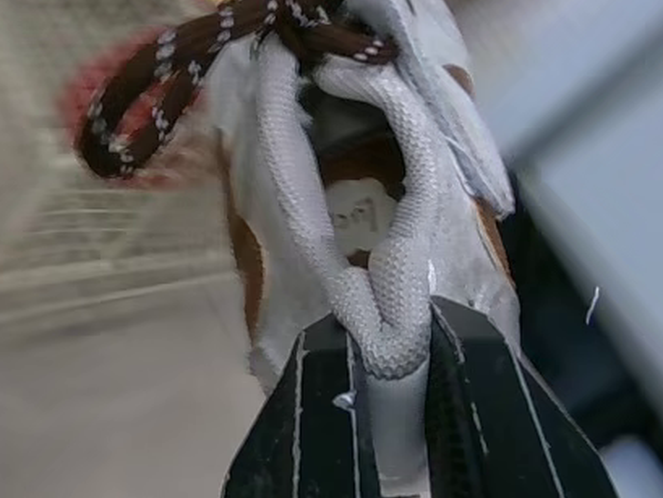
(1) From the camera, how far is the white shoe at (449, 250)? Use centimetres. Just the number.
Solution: 10.3
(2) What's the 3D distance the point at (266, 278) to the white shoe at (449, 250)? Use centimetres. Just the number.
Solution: 3.2
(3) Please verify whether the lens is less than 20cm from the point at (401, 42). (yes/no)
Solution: Yes
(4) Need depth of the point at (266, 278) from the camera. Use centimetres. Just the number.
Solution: 11.0
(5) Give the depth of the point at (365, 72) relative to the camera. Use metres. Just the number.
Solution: 0.109
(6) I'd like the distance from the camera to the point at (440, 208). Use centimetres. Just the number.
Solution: 10.1
